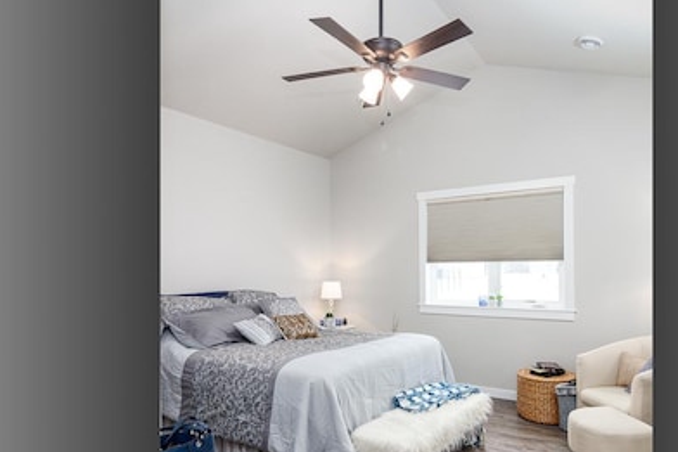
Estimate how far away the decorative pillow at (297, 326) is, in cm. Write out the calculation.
Endpoints: (270, 317), (318, 335)
Actual size ≈ 42.2 cm
Apparent size = √((318 - 270)² + (335 - 317)²) = 51 px
Focal length ≈ 500 px
Depth = focal length · actual size / apparent size = 500 · 42.2 / 51 = 413.7 cm
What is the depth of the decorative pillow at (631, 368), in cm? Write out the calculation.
Endpoints: (617, 366), (651, 366)
Actual size ≈ 24.5 cm
Apparent size = 651 - 617 = 34 px
Depth = focal length · actual size / apparent size = 500 · 24.5 / 34 = 360.3 cm
